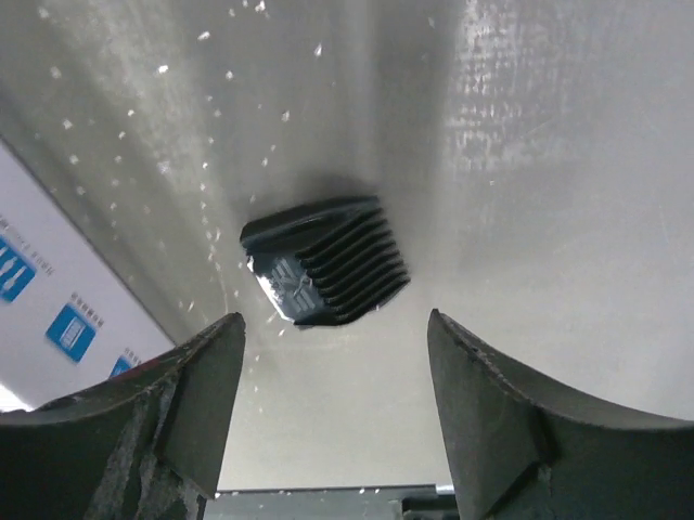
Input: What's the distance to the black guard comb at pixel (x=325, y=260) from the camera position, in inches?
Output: 5.7 inches
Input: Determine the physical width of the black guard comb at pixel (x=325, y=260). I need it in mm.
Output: 52 millimetres
